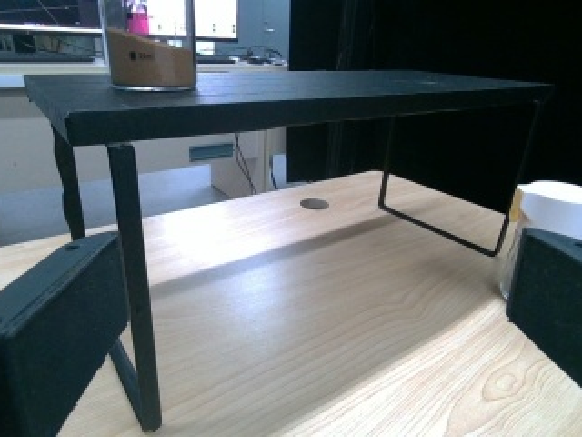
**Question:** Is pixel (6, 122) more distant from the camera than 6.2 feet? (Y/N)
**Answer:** N

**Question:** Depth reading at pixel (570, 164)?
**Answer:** 3.8 feet

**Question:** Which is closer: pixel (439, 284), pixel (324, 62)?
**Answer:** pixel (439, 284)

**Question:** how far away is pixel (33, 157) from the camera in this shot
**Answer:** 4.8 feet

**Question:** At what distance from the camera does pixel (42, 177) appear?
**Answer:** 5.0 feet

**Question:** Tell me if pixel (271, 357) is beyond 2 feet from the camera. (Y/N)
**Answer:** N

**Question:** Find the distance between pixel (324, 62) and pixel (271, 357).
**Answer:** 5.2 feet

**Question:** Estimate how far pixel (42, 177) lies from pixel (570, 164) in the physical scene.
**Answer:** 6.0 feet

